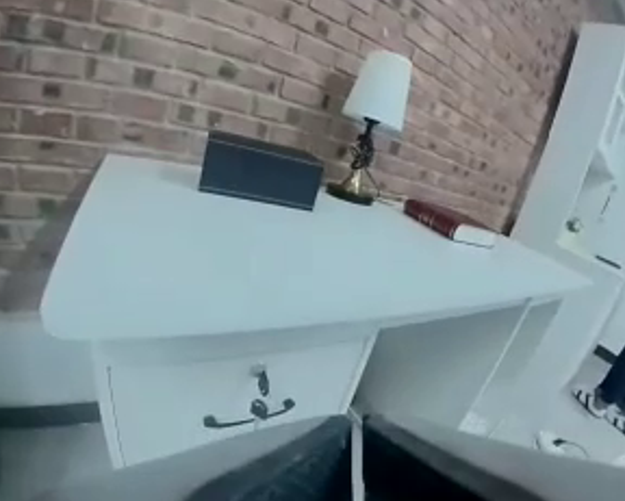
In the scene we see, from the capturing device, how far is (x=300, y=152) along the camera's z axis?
0.595 metres

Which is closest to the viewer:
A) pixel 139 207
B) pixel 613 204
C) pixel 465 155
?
pixel 139 207

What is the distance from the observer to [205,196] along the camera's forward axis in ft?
1.667

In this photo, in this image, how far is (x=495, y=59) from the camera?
1023mm

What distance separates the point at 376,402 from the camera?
1121 mm

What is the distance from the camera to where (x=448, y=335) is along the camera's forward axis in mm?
877

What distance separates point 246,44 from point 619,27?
1703mm

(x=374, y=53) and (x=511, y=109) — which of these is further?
(x=511, y=109)

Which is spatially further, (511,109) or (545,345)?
(545,345)

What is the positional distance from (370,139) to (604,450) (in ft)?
5.563

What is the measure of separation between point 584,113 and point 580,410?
4.942 feet

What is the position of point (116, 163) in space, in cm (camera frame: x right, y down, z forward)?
(-37.1, -16.1, 56.8)

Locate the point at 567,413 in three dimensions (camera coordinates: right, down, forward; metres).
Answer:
(1.239, 0.821, 1.226)

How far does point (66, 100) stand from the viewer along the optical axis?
548mm

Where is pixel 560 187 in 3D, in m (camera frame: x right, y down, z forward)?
(1.169, -0.306, 1.273)

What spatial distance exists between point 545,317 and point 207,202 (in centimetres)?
101.0

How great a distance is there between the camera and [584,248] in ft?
6.027

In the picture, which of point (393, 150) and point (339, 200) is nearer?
point (339, 200)

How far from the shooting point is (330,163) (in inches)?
35.57

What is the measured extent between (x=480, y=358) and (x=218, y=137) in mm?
812

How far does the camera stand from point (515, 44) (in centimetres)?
103.5

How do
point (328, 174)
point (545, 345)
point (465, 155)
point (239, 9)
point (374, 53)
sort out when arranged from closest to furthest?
point (239, 9)
point (374, 53)
point (328, 174)
point (465, 155)
point (545, 345)

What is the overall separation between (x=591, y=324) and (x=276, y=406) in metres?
1.592
